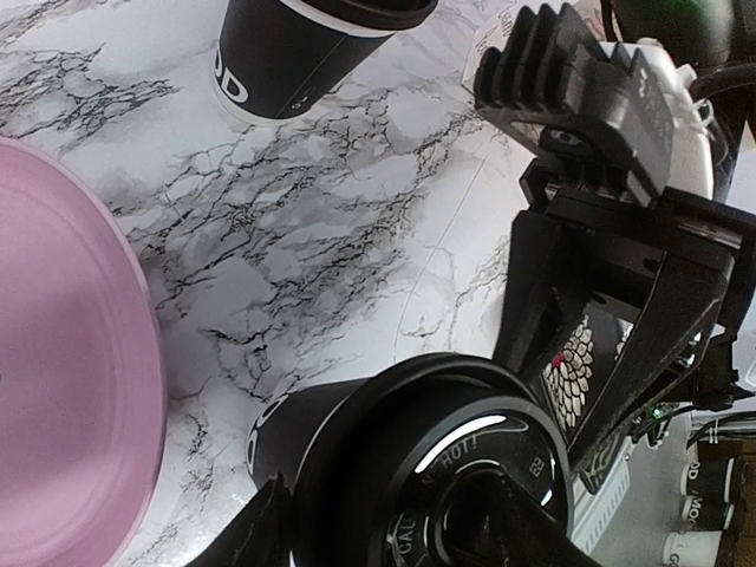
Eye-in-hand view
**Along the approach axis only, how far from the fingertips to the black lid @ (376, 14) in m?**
Approximately 0.088 m.

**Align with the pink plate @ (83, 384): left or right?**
left

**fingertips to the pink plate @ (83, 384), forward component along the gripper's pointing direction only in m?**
About 0.042 m along the axis.

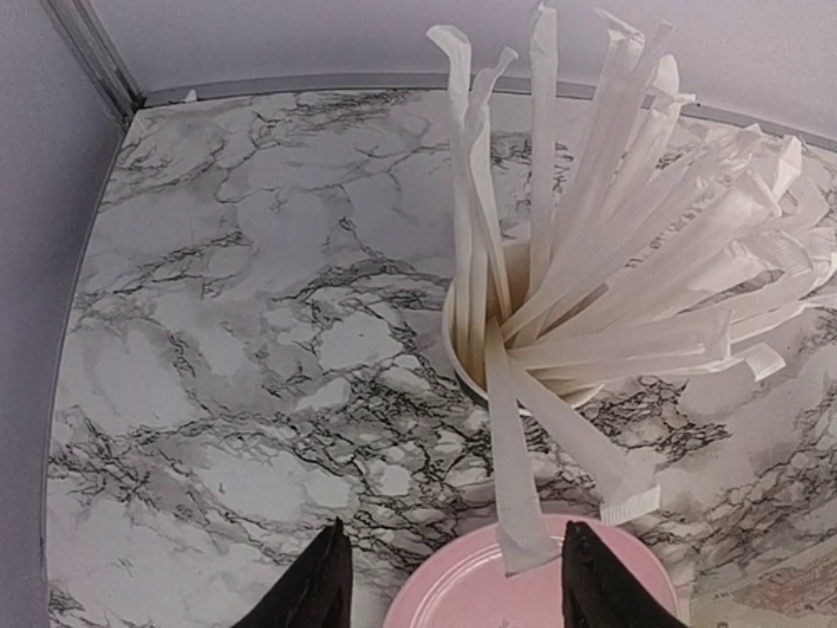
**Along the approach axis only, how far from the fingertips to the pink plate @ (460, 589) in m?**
Approximately 0.099 m.

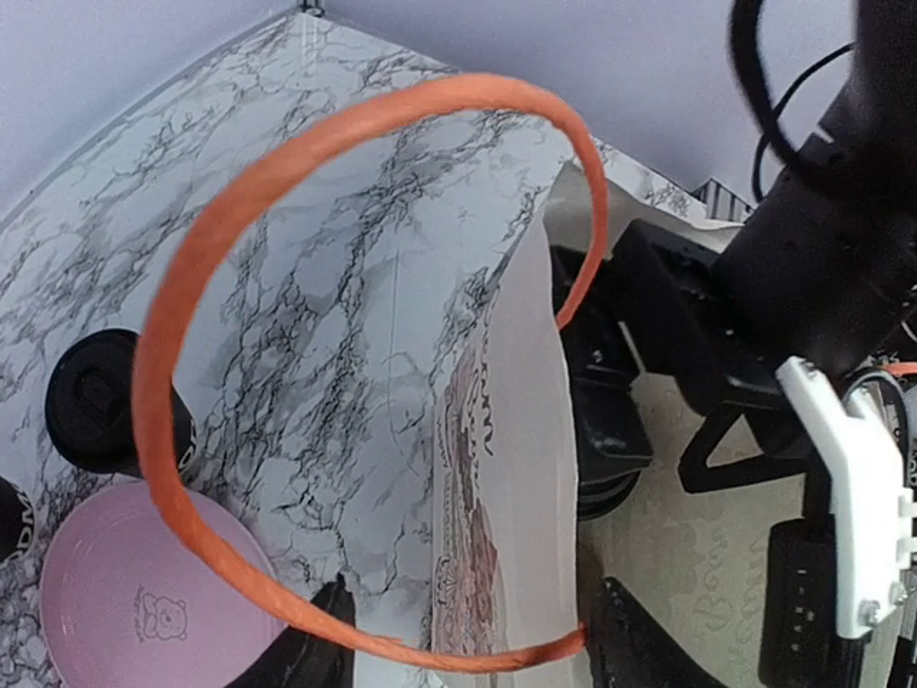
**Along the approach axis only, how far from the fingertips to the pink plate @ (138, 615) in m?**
Approximately 0.095 m.

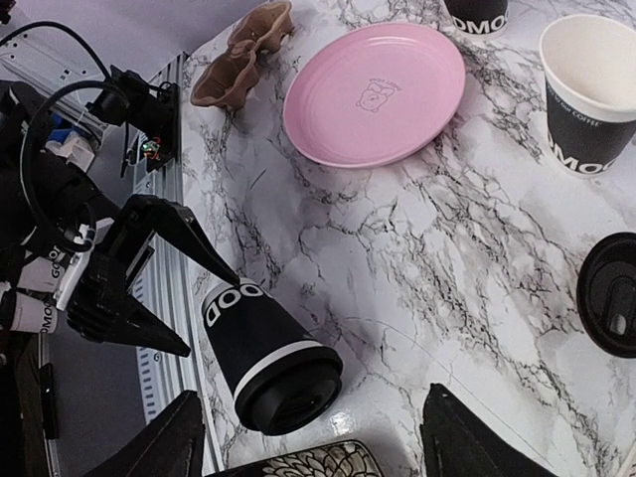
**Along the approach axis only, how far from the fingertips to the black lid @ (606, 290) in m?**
Approximately 0.084 m.

